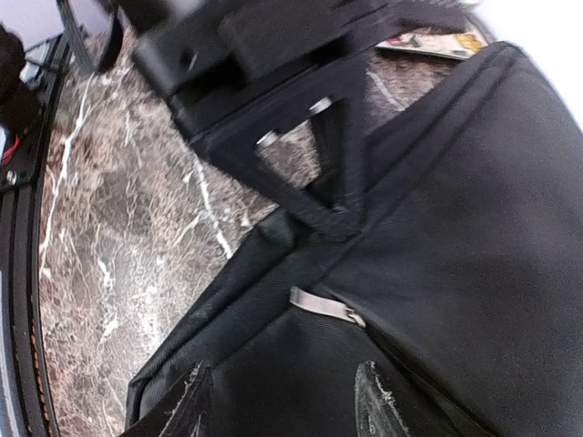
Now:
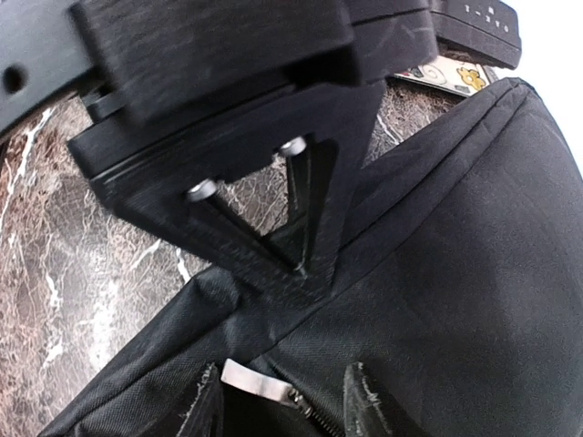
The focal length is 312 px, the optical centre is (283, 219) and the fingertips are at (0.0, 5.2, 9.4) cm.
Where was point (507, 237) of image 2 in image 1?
[507, 176]
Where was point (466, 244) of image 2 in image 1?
[471, 183]
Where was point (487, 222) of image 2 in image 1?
[488, 165]
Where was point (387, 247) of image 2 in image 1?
[403, 188]
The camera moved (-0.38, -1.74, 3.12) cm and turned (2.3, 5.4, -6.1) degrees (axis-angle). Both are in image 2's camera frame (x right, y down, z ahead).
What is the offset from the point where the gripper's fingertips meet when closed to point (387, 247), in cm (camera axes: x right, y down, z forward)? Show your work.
In image 1: (403, 188)
Lens distortion: small
Without the rotation = (403, 188) rotated by (-2.3, -5.4, 6.1) degrees = (372, 212)
Parallax in y = 212 - 247 = -35 px
Pixels from centre = 212 - 219 = -7 px
Depth = (focal length × move down - pixels from centre × move ahead) / parallax = (312 × (-1.74) - (-7) × 3.12) / (-35) = (-542.88 - (-21.84)) / (-35) = -521.04 / (-35) = 14.9 cm
Right of the camera ≈ 5.2 cm
Down from the camera ≈ 1.4 cm
Offset = (right, down, depth) - fingertips = (5.2, 1.4, 14.9) - (0.0, 5.2, 9.4) = (5.2, -3.8, 5.5) cm
Between the fingers? no
